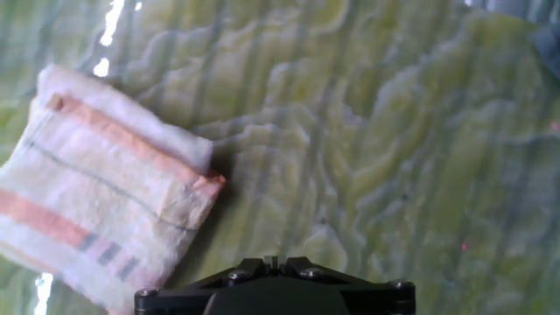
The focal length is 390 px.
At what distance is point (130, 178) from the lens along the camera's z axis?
0.352 m

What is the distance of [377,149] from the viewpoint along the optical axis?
38.1cm

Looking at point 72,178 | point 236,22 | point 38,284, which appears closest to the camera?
point 72,178

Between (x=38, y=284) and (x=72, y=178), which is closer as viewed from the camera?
(x=72, y=178)

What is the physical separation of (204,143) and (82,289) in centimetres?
17.8

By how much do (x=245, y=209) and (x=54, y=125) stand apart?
18.6 cm

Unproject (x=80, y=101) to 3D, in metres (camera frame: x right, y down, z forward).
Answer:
(-0.177, -0.046, 0.347)

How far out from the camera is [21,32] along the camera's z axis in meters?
0.391

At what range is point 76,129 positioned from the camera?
34.7cm

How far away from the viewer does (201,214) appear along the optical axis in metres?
0.360

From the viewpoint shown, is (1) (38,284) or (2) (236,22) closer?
(2) (236,22)

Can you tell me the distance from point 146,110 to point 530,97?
35.4cm

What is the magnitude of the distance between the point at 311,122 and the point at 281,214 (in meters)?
0.096

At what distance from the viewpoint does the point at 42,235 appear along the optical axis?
355 mm

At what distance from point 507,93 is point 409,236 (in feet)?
0.534

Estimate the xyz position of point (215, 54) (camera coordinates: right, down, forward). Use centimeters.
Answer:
(-6.5, -9.6, 38.4)

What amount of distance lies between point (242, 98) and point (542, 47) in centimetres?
28.2

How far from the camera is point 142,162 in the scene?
0.348m

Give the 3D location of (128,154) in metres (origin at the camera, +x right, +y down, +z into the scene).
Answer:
(-0.136, 0.000, 0.348)

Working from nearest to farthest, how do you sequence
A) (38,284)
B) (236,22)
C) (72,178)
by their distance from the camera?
(72,178)
(236,22)
(38,284)

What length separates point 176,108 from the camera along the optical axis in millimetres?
389

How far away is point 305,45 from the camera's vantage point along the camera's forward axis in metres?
0.379
